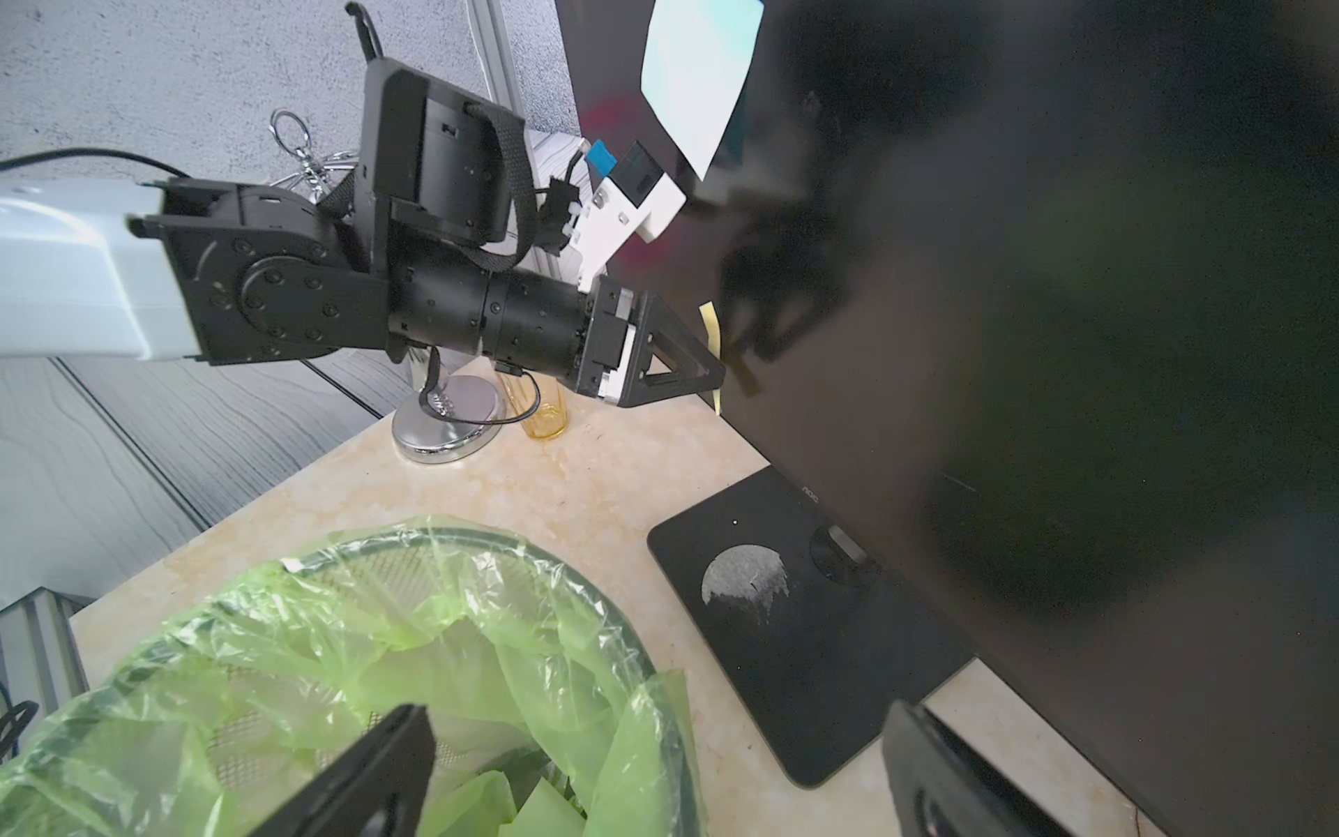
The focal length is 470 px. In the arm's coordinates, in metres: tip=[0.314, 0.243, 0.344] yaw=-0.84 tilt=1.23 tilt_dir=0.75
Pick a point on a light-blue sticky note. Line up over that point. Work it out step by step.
Light-blue sticky note: pixel (704, 33)
Spot straight below the gripper: (678, 778)
Gap right in the image: about 0.021 m
Gap up in the image: about 0.244 m
Image right, in the arm's axes = (cos(yaw), sin(yaw)) = (cos(-0.84), sin(-0.84)) = (0.667, -0.745)
Image up, in the arm's axes = (-sin(yaw), cos(yaw)) = (0.745, 0.667)
Move = gap right * image right + gap up * image up = 0.021 * (0.667, -0.745) + 0.244 * (0.745, 0.667) = (0.196, 0.147) m
New position = tip + move = (0.314, 0.243) + (0.196, 0.147) = (0.510, 0.390) m
Length of the move = sqrt(0.196^2 + 0.147^2) = 0.245 m
Lined up already (within 0.02 m)? 0.245 >= 0.02, so no
